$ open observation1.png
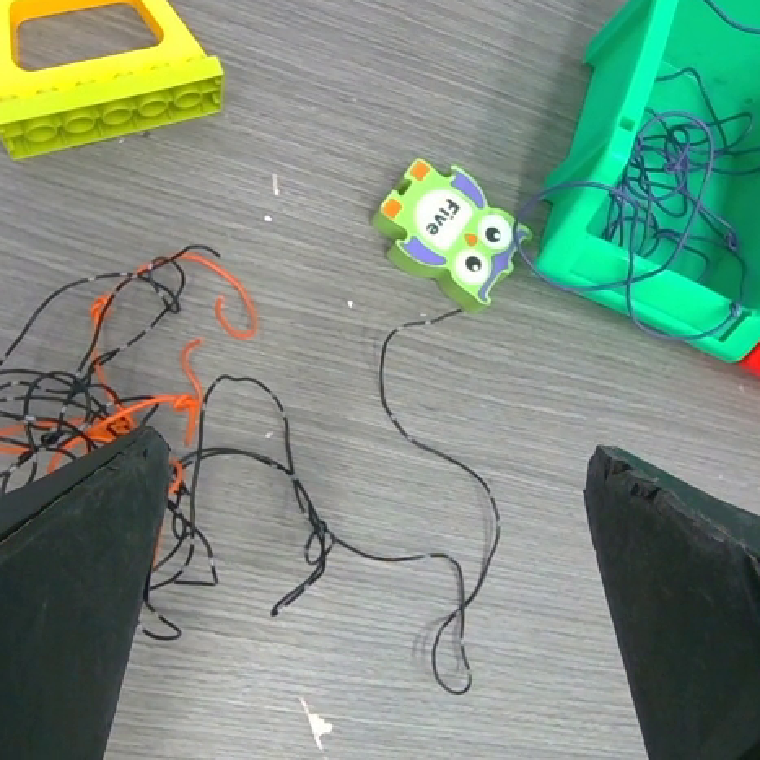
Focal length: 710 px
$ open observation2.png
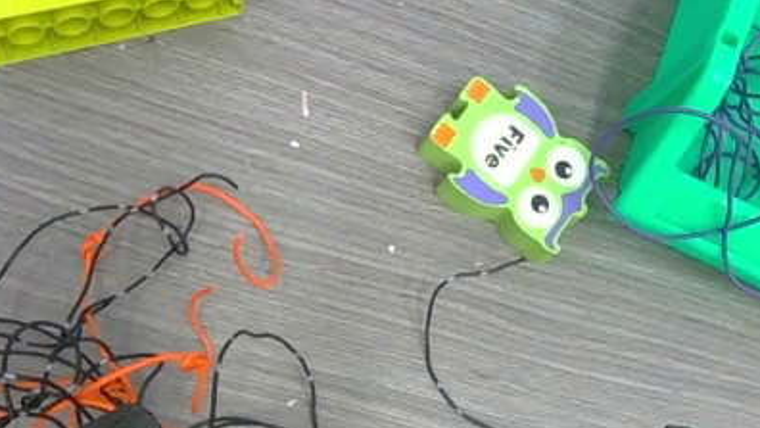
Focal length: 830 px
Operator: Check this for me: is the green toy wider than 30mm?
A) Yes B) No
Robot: A)
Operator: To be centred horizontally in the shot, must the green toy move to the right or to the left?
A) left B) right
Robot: A)
